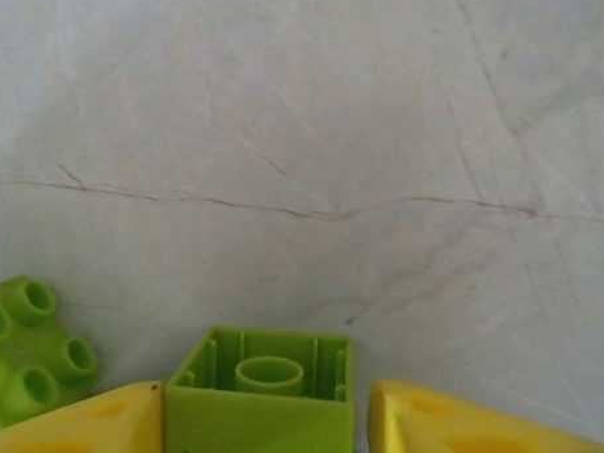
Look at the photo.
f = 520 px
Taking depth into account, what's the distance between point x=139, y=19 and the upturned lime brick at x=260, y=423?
8.5 centimetres.
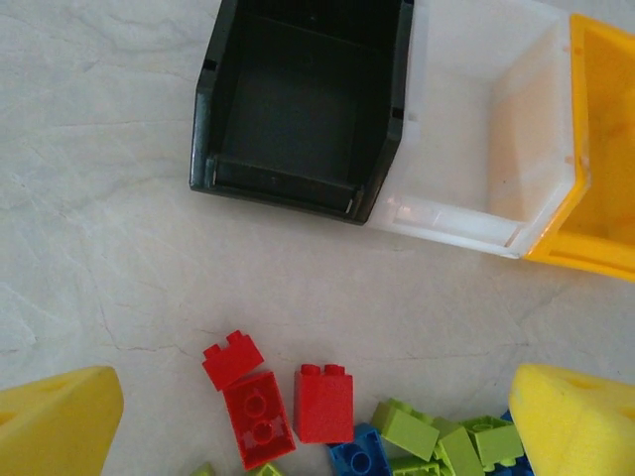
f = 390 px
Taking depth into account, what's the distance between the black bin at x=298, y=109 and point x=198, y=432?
24.1 centimetres.
